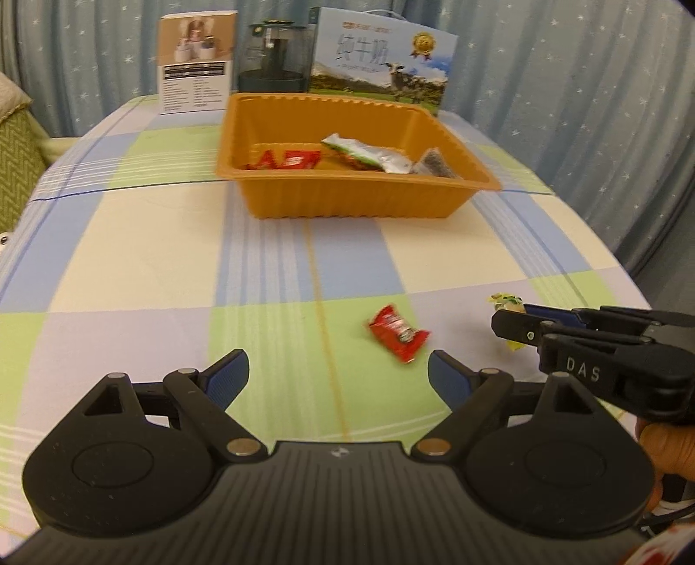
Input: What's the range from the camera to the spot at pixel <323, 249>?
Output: 278 millimetres
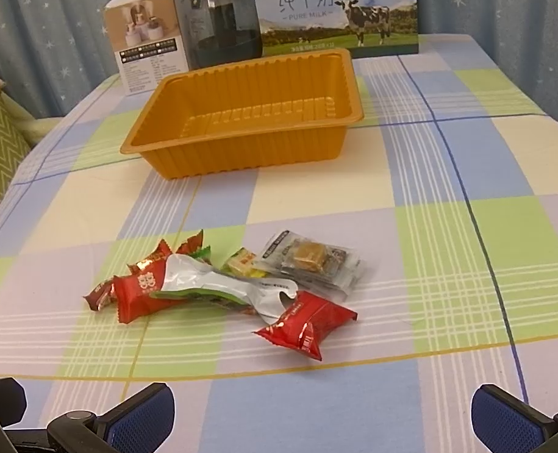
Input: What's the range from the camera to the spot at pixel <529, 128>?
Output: 512 millimetres
